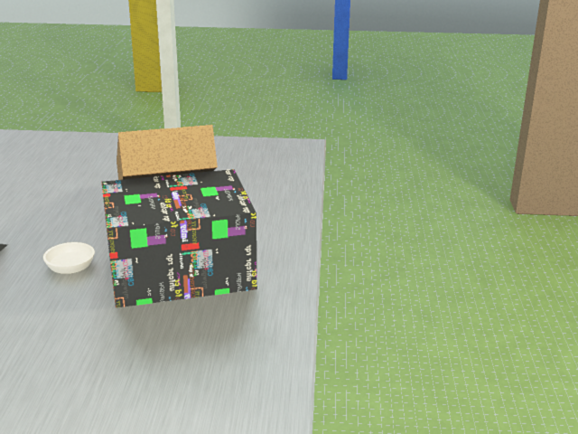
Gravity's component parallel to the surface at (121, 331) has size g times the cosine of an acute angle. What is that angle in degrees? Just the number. 90
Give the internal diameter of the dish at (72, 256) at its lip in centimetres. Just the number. 4.6
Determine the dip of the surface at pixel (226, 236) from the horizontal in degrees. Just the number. 90
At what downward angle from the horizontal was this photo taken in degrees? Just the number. 27
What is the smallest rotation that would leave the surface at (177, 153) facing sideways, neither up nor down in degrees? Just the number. 31
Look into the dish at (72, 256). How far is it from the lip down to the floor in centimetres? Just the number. 0.8
